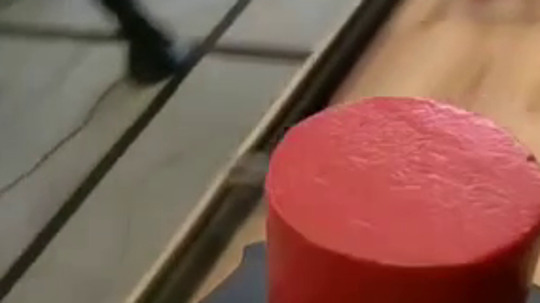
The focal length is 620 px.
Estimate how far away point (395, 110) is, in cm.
6.9
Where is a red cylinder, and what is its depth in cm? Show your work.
Location: (406, 190)
Endpoints: (270, 302), (523, 302)
Size in pixels = 523 - 270 = 253 px
Actual size ≈ 2.6 cm
Distance from the camera = focal length · actual size / size in pixels = 620 · 2.6 / 253 = 6.4 cm
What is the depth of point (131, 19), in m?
1.993
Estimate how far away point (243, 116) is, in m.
1.869
